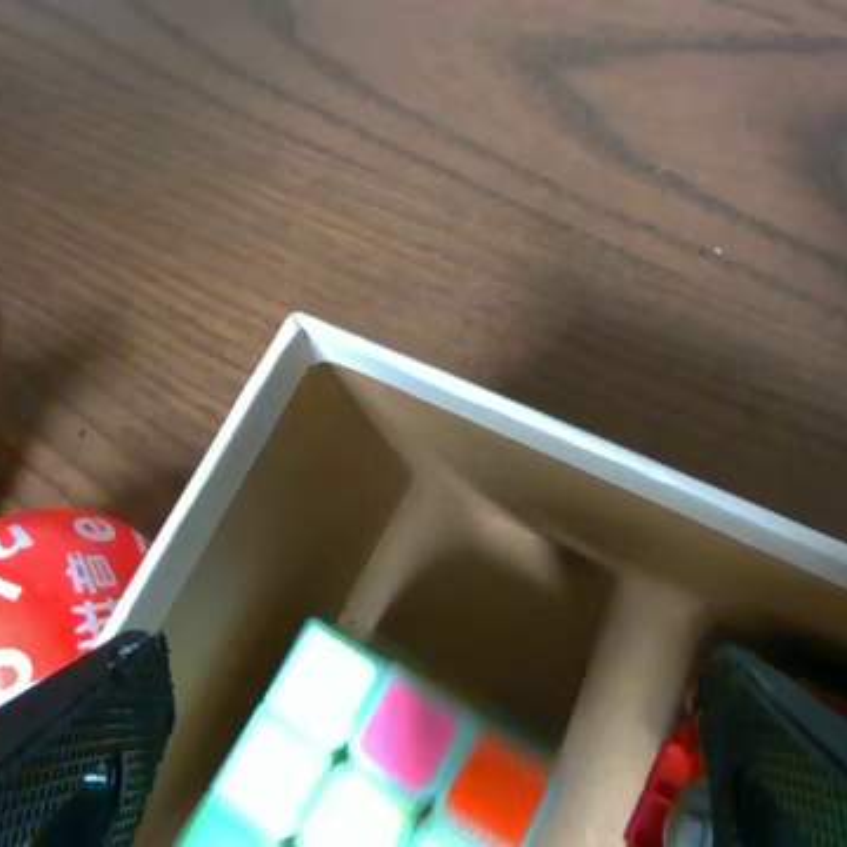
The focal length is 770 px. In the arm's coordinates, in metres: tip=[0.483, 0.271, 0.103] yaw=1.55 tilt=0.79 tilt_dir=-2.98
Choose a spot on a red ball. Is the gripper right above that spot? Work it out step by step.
Red ball: at (8, 603)
Spot straight below the gripper: (478, 700)
Error right in the image ≈ -0.098 m
Error up in the image ≈ 0.018 m
Image right, in the arm's axes = (cos(yaw), sin(yaw)) = (cos(1.55), sin(1.55)) = (0.021, 1.000)
Image up, in the arm's axes = (-sin(yaw), cos(yaw)) = (-1.000, 0.021)
Move = error right * image right + error up * image up = -0.098 * (0.021, 1.000) + 0.018 * (-1.000, 0.021) = (-0.020, -0.098) m
Goal = tip + move = (0.483, 0.271) + (-0.020, -0.098) = (0.463, 0.173) m
Distance to move = sqrt((-0.020)^2 + (-0.098)^2) = 0.100 m
Lined up (within 0.02 m)? 0.100 >= 0.02, so no
